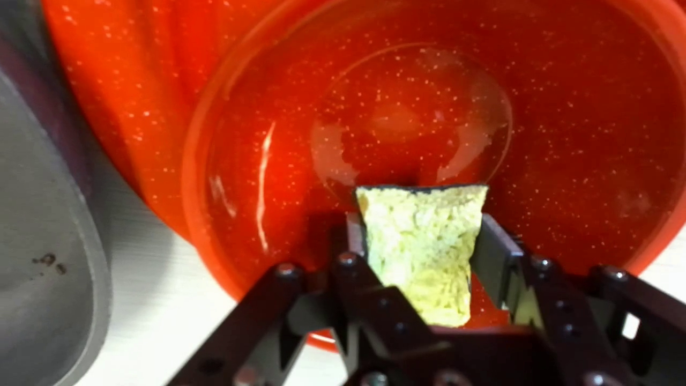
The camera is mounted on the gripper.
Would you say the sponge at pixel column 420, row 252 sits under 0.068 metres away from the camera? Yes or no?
no

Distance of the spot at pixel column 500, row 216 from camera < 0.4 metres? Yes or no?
yes

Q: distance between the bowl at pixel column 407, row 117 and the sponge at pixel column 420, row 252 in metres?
Around 0.062 metres, point to point.

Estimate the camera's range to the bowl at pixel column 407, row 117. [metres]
Maybe 0.178 metres.

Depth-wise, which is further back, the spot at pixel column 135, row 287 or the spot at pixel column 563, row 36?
It would be the spot at pixel column 135, row 287.

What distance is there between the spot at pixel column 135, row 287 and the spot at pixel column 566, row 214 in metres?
roughly 0.240 metres

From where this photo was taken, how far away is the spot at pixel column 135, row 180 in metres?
The spot at pixel column 135, row 180 sits about 0.173 metres away.

